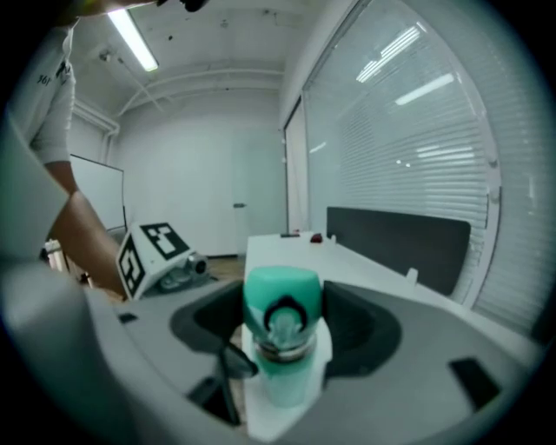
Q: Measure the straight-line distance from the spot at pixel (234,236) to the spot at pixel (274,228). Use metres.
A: 0.81 metres
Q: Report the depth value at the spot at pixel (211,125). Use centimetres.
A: 207 centimetres
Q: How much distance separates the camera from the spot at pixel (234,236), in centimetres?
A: 247 centimetres
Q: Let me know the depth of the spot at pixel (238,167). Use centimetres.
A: 208 centimetres
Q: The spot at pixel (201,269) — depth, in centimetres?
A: 16 centimetres
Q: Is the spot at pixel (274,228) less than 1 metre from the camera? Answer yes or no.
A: no
